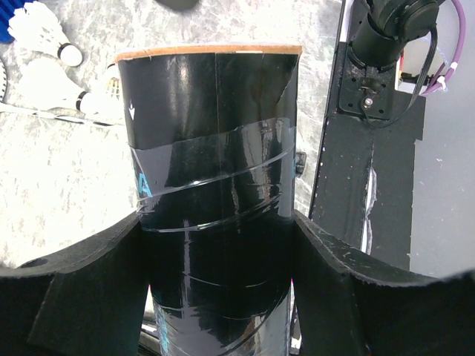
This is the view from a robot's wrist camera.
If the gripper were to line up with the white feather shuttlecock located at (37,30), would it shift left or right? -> left
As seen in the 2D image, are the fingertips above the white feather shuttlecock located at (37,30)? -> no
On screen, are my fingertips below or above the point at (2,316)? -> above
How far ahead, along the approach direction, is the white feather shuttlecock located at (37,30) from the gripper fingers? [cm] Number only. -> 31.3
